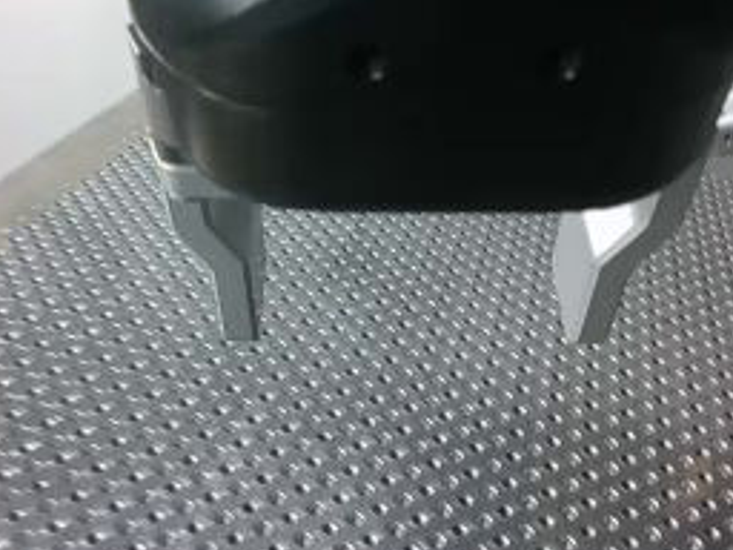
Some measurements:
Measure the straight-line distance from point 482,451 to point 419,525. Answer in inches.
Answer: 2.6 in
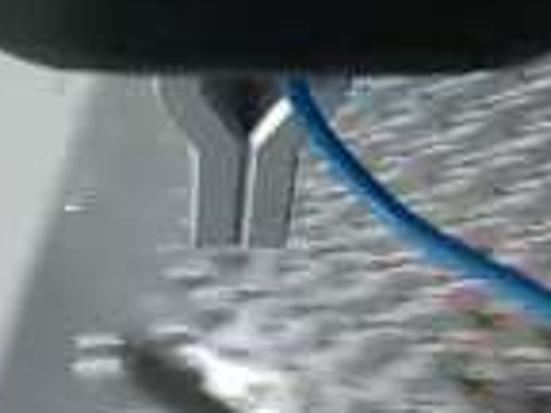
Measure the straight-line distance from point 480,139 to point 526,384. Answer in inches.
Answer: 3.1 in
